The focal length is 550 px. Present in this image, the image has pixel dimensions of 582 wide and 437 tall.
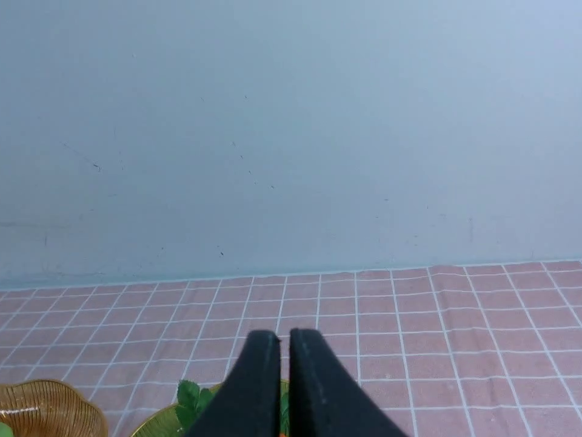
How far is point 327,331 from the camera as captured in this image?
0.636m

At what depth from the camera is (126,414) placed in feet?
1.775

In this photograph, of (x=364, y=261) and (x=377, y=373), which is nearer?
(x=377, y=373)

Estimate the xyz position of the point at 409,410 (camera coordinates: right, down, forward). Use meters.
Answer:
(0.109, 0.177, 0.512)

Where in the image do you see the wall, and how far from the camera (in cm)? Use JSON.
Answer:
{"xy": [253, 122], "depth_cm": 68.2}

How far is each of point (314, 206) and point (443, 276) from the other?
7.38 inches

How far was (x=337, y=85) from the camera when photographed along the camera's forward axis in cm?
65.3

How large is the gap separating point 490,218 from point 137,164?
460 mm

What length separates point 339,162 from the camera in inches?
27.36

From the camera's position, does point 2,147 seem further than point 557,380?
Yes

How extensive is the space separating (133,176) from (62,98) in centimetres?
13.0

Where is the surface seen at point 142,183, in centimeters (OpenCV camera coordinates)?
(-19.9, -4.7, 73.0)

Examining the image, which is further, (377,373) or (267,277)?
(267,277)

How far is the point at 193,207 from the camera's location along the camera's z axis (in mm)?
739

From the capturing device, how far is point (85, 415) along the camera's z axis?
50.0cm

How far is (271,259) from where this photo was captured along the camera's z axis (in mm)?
763

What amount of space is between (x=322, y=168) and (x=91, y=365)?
0.364 metres

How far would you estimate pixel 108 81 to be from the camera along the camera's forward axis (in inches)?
26.52
